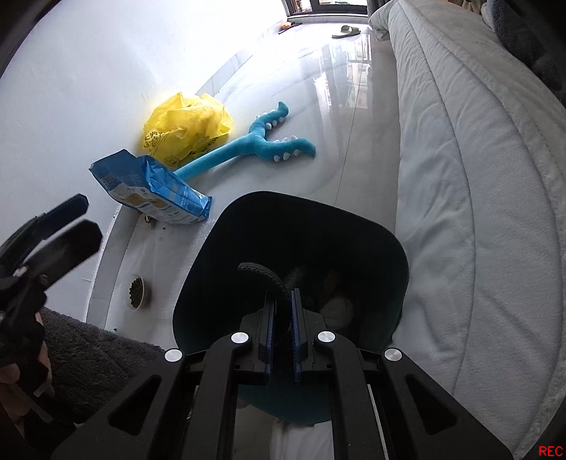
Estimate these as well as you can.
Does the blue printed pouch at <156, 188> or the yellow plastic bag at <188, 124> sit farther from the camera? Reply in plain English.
The yellow plastic bag is the farther one.
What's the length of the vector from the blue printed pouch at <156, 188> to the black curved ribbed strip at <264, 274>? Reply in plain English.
Close to 438 millimetres.
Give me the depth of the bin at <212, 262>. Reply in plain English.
Depth: 257 millimetres.
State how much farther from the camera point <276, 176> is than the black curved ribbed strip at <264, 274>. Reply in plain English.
Point <276, 176> is 500 millimetres farther back.
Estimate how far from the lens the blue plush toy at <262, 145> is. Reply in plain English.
Approximately 604 millimetres.
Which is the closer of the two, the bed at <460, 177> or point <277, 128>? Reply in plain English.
The bed at <460, 177>, by the look of it.
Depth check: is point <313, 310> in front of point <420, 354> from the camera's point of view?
no
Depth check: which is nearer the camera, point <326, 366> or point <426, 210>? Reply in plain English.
Point <326, 366>, by the look of it.
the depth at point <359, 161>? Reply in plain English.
It's about 555 millimetres away.
